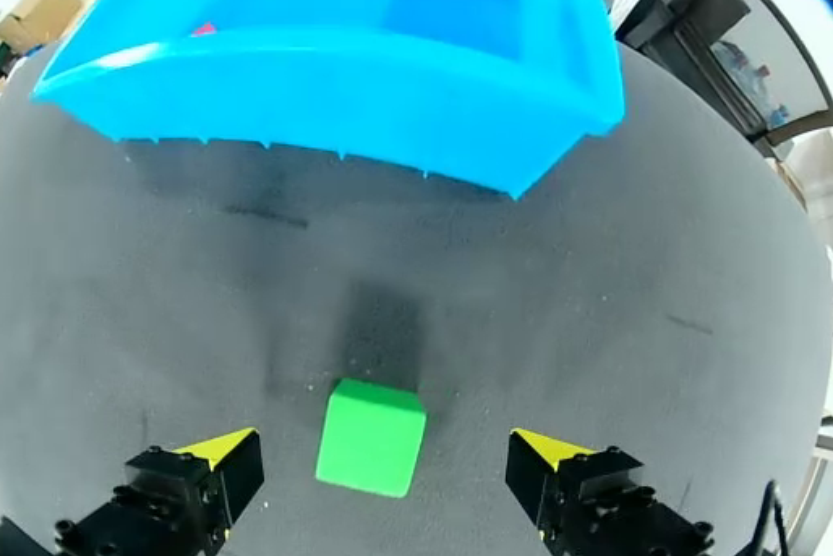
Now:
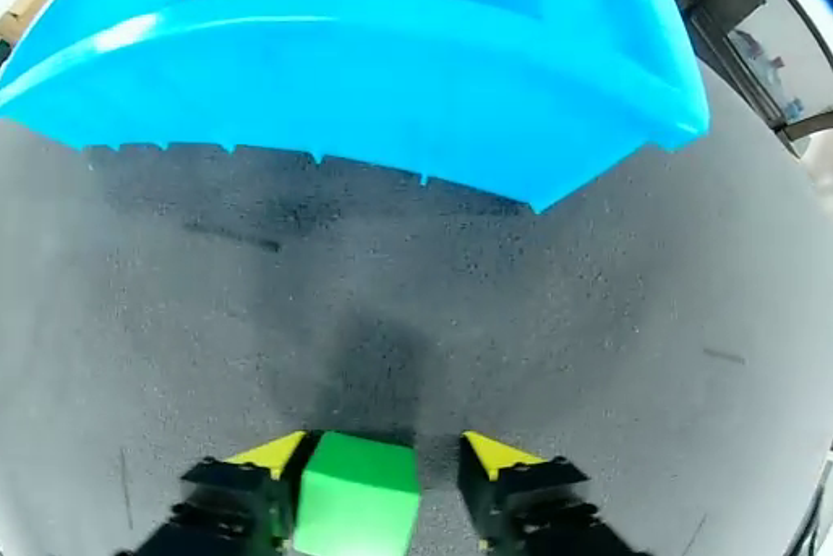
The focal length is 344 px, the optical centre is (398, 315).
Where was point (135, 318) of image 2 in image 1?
[166, 290]
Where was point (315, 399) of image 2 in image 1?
[333, 355]
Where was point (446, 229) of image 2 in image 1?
[444, 213]
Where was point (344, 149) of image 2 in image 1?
[362, 150]
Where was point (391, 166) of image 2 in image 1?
[399, 163]
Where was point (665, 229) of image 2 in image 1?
[632, 215]
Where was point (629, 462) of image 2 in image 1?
[615, 421]
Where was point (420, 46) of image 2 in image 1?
[429, 67]
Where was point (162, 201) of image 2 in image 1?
[198, 189]
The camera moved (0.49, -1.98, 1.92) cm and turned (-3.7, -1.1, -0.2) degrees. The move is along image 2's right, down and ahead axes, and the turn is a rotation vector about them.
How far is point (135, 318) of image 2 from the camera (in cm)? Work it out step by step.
Same point in image 1: (166, 290)
Lens distortion: too large to triangulate
Depth by eye ≈ 10.3 cm
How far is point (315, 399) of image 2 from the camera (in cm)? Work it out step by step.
Same point in image 1: (333, 355)
Lens distortion: small
With the camera's turn undone = (333, 355) rotated by (3.7, 1.1, 0.2) degrees = (340, 332)
Shift in y = 332 - 399 = -67 px
Pixels from centre = 332 - 315 = 17 px
Depth = (focal length · move down - pixels from centre · move ahead) / shift = (344 · (-1.98) - 17 · 1.92) / (-67) = (-681.12 - 32.64) / (-67) = -713.76 / (-67) = 10.7 cm
